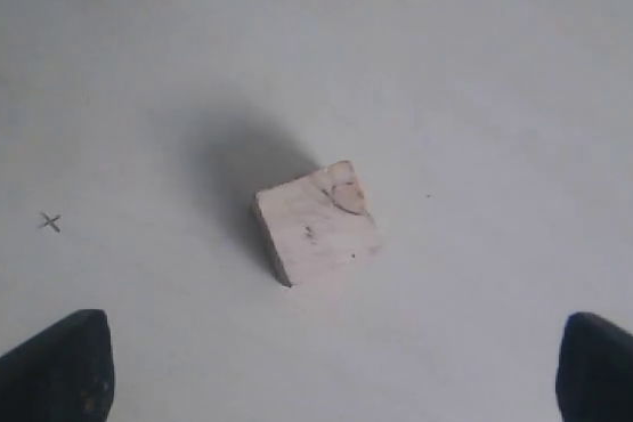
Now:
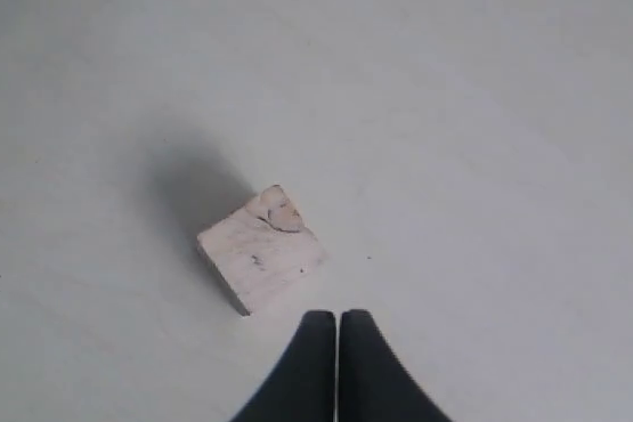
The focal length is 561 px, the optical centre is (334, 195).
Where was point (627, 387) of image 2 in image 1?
out of view
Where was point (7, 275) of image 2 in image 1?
[67, 216]
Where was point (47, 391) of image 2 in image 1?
[112, 327]
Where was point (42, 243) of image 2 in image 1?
[99, 182]
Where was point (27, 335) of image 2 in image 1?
[90, 273]
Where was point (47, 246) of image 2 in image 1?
[104, 185]
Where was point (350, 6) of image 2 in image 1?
out of view
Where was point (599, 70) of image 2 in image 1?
out of view
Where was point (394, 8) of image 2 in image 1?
out of view
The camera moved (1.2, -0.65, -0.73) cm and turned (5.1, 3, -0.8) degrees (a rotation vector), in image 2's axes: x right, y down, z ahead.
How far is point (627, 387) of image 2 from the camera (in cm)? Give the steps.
Match in image 1: out of view, so can't triangulate
Estimated depth: about 30.0 cm
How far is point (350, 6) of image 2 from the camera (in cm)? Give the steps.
Match in image 1: out of view, so can't triangulate
Estimated depth: about 30.1 cm
